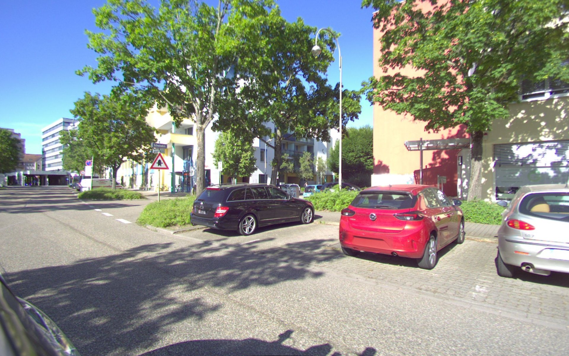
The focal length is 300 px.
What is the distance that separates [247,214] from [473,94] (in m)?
7.44

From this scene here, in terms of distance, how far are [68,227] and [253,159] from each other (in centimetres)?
2564

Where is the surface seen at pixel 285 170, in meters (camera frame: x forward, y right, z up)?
(47.12, 0.84, 1.08)

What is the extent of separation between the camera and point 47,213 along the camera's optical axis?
13580mm

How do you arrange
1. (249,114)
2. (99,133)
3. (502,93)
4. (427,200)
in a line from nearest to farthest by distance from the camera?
(427,200) → (502,93) → (249,114) → (99,133)

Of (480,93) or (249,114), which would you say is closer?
(480,93)

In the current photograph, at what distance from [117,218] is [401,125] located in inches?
776

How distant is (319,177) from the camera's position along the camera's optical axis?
183 feet

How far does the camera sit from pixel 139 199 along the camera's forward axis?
26.4 metres

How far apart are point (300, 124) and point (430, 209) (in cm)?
1324

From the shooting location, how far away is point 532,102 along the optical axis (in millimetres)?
12863

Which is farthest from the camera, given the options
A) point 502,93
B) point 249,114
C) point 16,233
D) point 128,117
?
point 128,117

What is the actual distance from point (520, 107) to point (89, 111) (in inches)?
1209

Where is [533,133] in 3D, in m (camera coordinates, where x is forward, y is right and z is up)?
(12.85, 11.00, 1.83)

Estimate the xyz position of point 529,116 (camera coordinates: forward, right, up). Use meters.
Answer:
(12.96, 10.93, 2.56)

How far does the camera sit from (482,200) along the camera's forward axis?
401 inches

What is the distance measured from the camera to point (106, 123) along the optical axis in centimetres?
2721

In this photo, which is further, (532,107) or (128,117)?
(128,117)

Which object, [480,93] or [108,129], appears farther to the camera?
[108,129]

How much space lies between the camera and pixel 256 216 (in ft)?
28.1

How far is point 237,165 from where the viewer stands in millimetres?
33960

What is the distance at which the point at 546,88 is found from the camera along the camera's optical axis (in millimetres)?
12739

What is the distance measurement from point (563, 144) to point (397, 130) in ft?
35.7
